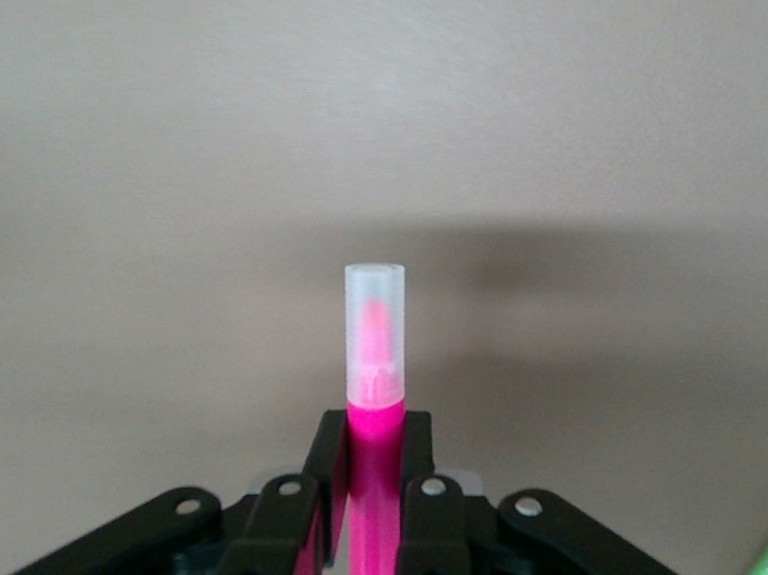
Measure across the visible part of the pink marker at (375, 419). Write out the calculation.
True size ≈ 1.4 cm
Edges: (349, 419), (403, 419)
Size in the image = 403 − 349 = 54 px
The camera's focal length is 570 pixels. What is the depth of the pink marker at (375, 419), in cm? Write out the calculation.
Depth = focal length × true size / size in the image = 570 × 1.4 / 54 = 14.8 cm
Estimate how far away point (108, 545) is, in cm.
9.8
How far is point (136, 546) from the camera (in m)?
0.098
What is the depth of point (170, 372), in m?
0.274
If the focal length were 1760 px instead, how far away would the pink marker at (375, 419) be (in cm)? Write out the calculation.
Depth = focal length × true size / size in the image = 1760 × 1.4 / 54 = 45.6 cm
